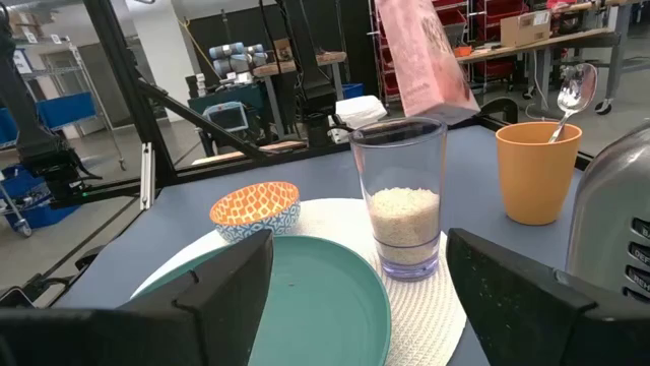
1. If the hand keeps moving straight where it points, how far until the fingertips are level with the spoon at pixel (569, 97)? Give it in centimeters. Roughly is fine. Use a full sentence.
The approach-axis offset between the TCP and the spoon at pixel (569, 97) is 27 centimeters.
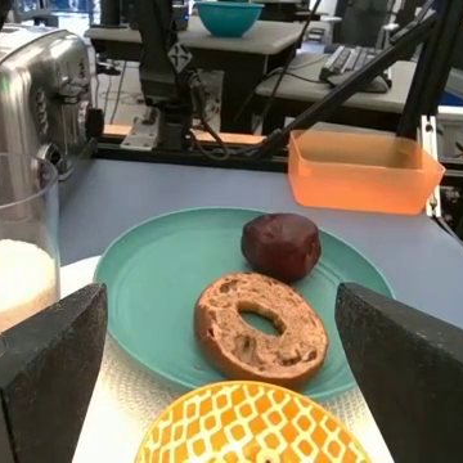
2. If the hand keeps moving straight where it points, how far until the fingertips are level with the bowl at pixel (251, 425)? Give it in centimeters. Roughly is fine. Use a full sentence.
The approach-axis offset between the TCP and the bowl at pixel (251, 425) is 8 centimeters.
